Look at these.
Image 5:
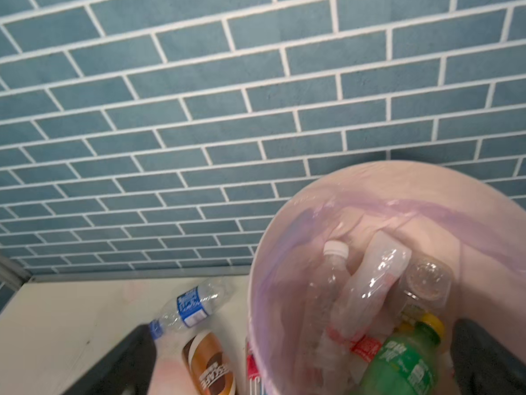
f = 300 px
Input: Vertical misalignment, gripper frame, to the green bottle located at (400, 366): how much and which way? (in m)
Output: 0.228 meters down
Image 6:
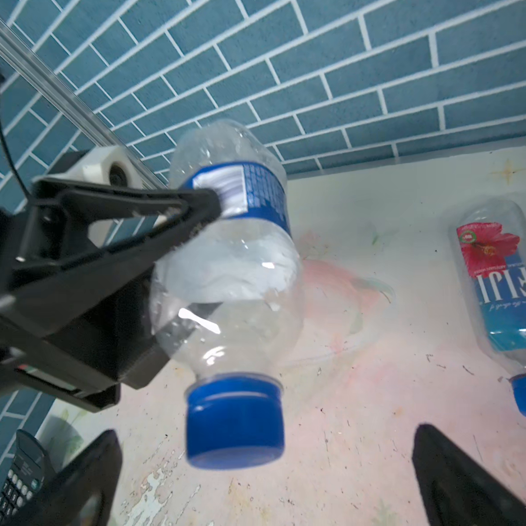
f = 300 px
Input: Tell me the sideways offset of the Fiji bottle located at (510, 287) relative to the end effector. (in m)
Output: 0.190 meters to the right
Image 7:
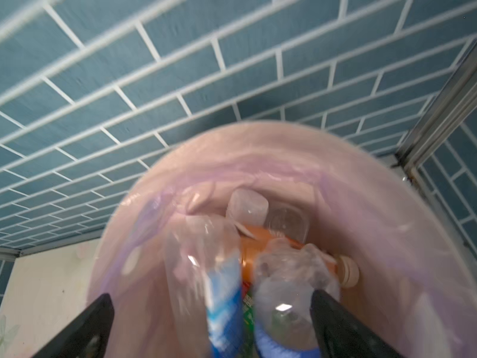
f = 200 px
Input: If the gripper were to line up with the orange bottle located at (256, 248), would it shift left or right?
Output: right
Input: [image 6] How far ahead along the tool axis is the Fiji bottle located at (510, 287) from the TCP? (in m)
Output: around 0.136 meters
